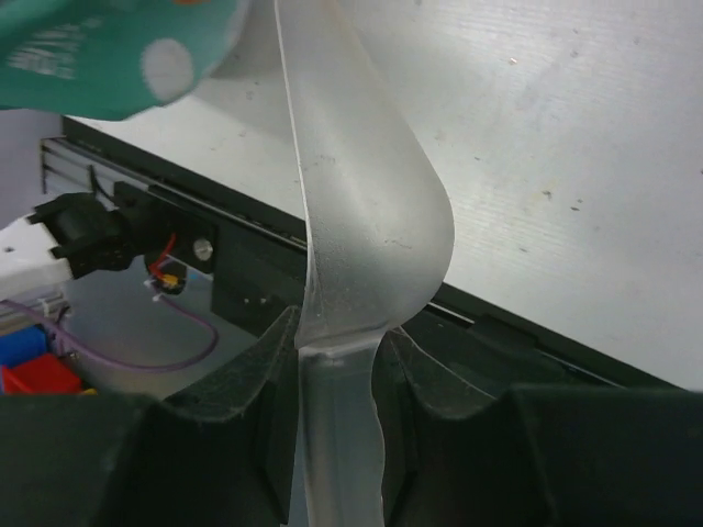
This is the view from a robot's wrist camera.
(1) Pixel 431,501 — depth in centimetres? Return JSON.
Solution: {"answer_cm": 6.2}
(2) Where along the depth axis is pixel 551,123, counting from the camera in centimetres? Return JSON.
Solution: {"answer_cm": 32.6}
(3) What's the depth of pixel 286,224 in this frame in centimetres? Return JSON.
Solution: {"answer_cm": 48.2}
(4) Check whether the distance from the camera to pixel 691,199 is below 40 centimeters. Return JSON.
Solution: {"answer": true}
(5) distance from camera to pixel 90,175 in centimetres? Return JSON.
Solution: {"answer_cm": 62.9}
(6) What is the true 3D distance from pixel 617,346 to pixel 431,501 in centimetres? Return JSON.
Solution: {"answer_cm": 34.8}
